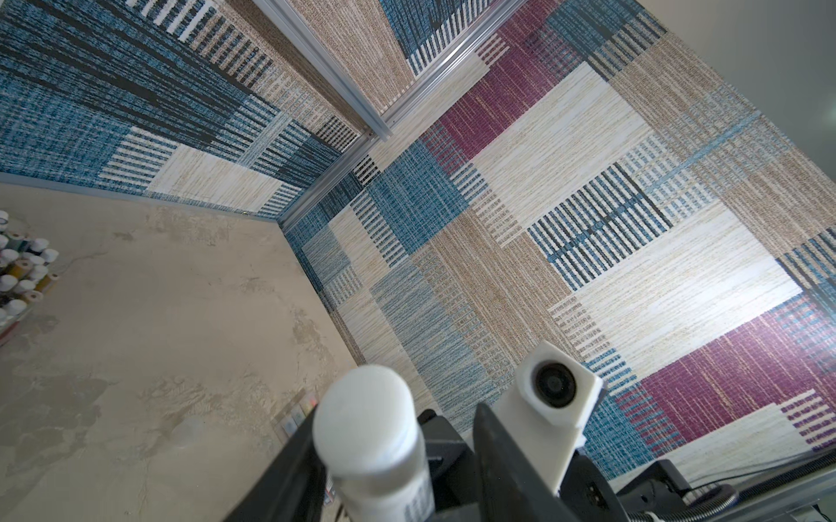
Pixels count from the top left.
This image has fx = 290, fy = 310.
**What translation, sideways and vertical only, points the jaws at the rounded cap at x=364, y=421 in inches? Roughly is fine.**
Left by 0 in, up by 1 in.

